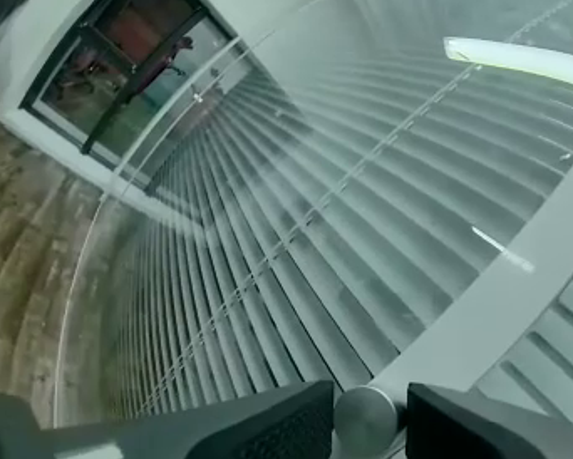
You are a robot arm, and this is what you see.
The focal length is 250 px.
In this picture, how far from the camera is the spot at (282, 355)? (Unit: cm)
17.9
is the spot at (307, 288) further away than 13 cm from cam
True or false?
True
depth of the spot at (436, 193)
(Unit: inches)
6.2
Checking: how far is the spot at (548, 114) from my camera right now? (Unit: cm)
12.0
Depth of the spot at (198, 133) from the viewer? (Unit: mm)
729
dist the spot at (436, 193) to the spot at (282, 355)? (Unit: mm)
165
